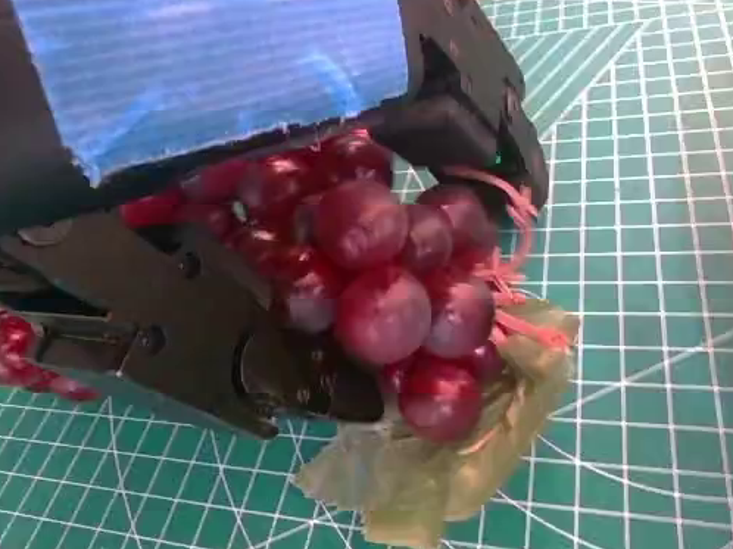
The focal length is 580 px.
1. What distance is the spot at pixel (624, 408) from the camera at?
123 millimetres
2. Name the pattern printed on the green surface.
A grid of white lines
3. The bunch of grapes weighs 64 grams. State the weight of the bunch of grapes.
The bunch of grapes weighs 64 grams.
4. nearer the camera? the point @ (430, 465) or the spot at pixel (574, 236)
The point @ (430, 465)
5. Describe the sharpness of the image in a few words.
Somewhat soft and slightly blurry
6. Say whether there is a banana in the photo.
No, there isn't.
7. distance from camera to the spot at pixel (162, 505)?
143 millimetres
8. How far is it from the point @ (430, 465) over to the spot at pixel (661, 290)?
73 millimetres
